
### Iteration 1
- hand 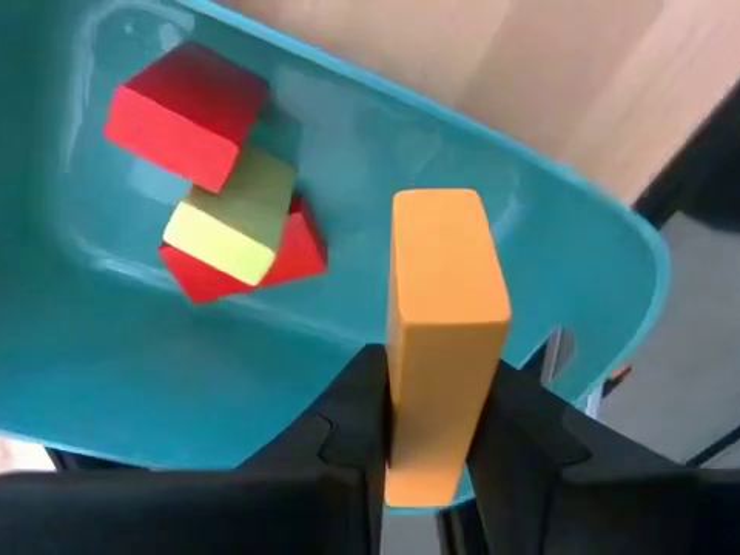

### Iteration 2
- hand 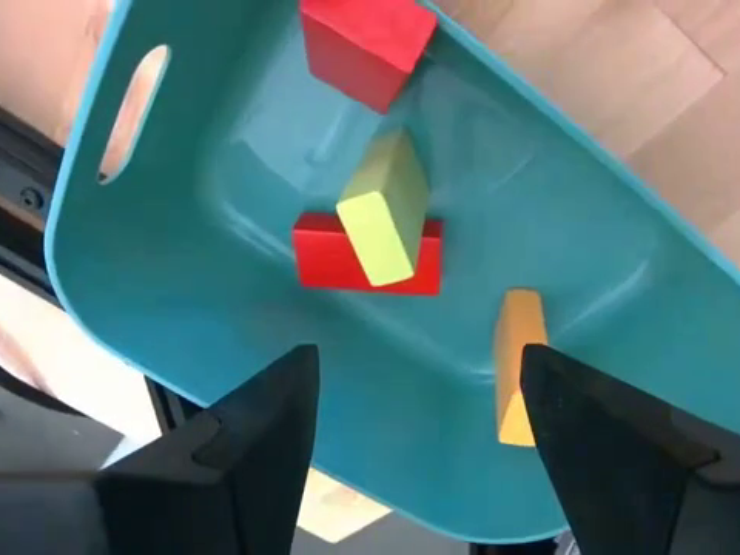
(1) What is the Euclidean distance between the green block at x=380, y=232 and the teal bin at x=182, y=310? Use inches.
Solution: 3.5 inches
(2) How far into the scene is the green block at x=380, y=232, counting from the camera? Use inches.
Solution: 5.8 inches
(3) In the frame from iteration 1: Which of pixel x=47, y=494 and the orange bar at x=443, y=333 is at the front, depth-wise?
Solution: pixel x=47, y=494
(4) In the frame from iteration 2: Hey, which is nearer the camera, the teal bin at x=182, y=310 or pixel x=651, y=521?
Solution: pixel x=651, y=521
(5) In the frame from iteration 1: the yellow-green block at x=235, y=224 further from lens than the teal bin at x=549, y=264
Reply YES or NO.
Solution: NO
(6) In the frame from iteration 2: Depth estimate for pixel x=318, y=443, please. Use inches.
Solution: 7.6 inches
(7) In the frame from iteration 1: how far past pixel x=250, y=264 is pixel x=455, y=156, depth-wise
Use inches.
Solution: 1.3 inches
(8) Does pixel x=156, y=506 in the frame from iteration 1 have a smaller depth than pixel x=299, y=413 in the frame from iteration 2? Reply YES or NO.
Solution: YES
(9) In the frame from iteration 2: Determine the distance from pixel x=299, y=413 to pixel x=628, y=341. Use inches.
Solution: 6.4 inches
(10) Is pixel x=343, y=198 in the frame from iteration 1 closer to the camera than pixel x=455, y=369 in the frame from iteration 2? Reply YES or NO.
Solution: YES
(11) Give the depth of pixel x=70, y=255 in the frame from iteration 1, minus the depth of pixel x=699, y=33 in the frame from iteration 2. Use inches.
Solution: 1.8 inches
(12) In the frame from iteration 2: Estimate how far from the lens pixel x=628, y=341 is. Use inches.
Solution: 8.0 inches
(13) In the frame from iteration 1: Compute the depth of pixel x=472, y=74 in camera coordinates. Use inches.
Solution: 7.0 inches
